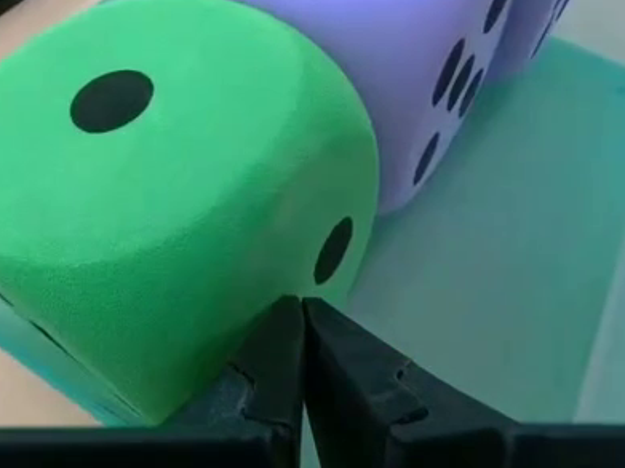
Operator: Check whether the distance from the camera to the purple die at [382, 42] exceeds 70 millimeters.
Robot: yes
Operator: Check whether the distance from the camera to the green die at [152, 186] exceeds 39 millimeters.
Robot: yes
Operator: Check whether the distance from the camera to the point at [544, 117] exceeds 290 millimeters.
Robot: no
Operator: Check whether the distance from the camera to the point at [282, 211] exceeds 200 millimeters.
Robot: no
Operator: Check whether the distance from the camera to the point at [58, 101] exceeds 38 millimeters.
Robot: yes
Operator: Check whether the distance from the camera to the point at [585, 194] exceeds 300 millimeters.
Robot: no
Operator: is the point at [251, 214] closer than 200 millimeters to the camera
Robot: yes
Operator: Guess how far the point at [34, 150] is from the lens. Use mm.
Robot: Somewhere near 90 millimeters.
